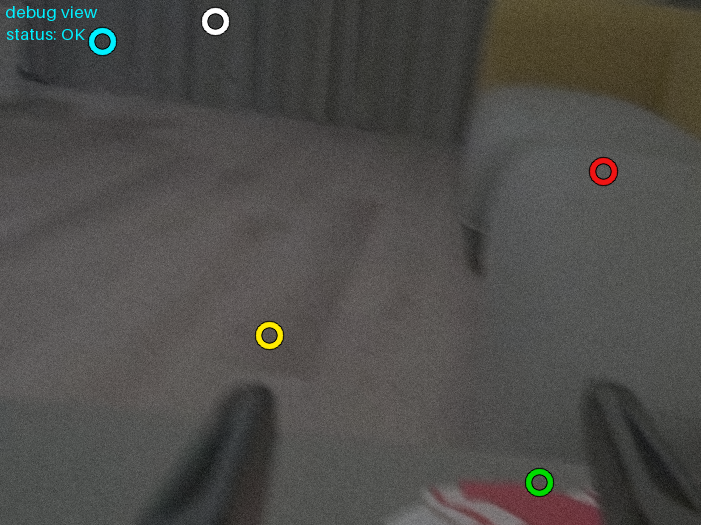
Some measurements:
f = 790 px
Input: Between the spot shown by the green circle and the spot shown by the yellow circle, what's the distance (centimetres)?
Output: 105cm.
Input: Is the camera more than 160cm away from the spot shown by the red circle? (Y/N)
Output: N.
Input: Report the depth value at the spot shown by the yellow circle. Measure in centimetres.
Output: 138cm.
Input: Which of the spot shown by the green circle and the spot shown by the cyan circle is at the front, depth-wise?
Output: The spot shown by the green circle.
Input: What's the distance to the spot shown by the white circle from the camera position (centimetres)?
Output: 362cm.
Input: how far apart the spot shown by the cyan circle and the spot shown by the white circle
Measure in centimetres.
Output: 52cm.
